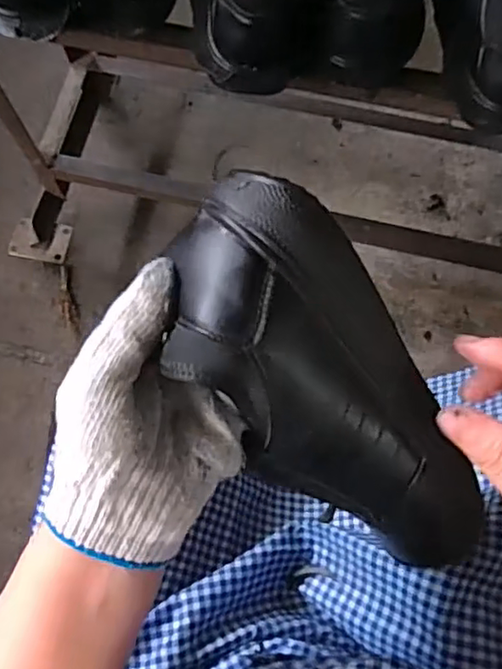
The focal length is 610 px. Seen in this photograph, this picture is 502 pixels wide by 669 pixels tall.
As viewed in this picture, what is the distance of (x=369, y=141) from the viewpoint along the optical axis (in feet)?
3.805

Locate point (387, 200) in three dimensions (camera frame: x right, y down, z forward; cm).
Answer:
(24.9, -24.3, 112.4)

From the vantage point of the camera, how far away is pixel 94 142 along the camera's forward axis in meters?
1.152

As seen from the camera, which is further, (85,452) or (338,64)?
(338,64)

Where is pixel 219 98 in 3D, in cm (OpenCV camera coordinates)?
(-6.0, -43.8, 113.8)

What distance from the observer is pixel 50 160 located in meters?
0.893

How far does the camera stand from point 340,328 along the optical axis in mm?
264

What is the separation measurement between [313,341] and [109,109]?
1.026 m

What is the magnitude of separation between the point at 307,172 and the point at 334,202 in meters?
0.076

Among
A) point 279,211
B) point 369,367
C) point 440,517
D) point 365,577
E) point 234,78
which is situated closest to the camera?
point 279,211

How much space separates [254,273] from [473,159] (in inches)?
40.50

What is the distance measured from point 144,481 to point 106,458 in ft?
0.068

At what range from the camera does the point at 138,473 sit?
25.9 cm

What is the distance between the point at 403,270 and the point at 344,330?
2.810 ft

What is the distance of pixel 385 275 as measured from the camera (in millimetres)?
1071

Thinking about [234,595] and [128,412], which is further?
[234,595]

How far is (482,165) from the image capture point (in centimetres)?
114.3

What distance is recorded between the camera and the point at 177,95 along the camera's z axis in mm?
1157

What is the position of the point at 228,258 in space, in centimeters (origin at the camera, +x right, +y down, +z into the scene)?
(-0.9, -3.1, 25.1)

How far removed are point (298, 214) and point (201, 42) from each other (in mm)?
382

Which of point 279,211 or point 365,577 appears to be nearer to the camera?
point 279,211

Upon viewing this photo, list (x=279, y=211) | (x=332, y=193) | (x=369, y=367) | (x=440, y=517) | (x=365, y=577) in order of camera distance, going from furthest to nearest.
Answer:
(x=332, y=193)
(x=365, y=577)
(x=440, y=517)
(x=369, y=367)
(x=279, y=211)

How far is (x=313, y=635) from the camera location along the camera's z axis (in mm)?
488
